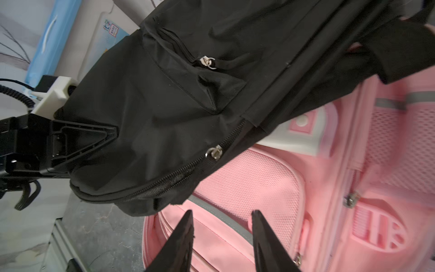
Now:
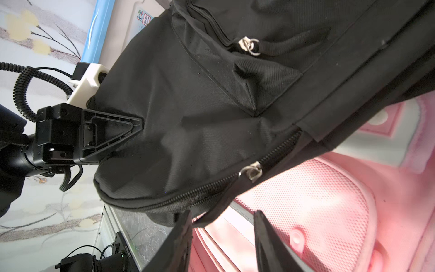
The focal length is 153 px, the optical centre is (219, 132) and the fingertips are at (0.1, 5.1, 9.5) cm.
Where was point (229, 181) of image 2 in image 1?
[198, 162]
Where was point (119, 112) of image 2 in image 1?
[91, 122]
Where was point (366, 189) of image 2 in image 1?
[297, 174]
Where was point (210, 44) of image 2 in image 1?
[178, 61]
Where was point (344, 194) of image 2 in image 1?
[284, 179]
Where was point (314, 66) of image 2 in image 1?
[254, 77]
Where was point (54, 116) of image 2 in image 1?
[20, 126]
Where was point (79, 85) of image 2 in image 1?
[46, 97]
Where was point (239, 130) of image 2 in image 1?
[204, 124]
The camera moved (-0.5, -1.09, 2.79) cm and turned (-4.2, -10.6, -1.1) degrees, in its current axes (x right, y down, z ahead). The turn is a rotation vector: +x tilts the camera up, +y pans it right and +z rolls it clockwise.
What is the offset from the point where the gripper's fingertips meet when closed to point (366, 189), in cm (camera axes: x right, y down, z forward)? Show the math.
In image 1: (297, 174)
Lens distortion: small
Without the rotation = (297, 174) rotated by (4.2, 10.6, 1.1) degrees = (334, 168)
Parallax in x = 334 − 366 = -32 px
Pixels from centre = 334 − 219 = 115 px
Depth = (focal length × move right − pixels from centre × move ahead) / parallax = (153 × (-0.5) − 115 × 2.79) / (-32) = (-76.5 − 320.85) / (-32) = -397.35 / (-32) = 12.4 cm
Right of the camera ≈ 11.9 cm
Down from the camera ≈ 4.3 cm
Offset = (right, down, depth) − fingertips = (11.9, 4.3, 12.4) − (0.1, 5.1, 9.5) = (11.8, -0.8, 2.9) cm
Between the fingers? no
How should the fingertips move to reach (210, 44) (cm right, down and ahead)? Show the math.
In image 1: (178, 61)
Lens distortion: small
Without the rotation = (178, 61) rotated by (4.2, 10.6, 1.1) degrees = (208, 49)
Parallax in y = 49 − 44 = 5 px, too small to triangulate
Estimated depth ≈ 16.4 cm
Right of the camera ≈ -1.0 cm
Down from the camera ≈ -8.8 cm
Offset = (right, down, depth) − fingertips = (-1.0, -8.8, 16.4) − (0.1, 5.1, 9.5) = (-1.1, -13.9, 6.9) cm
Between the fingers? no
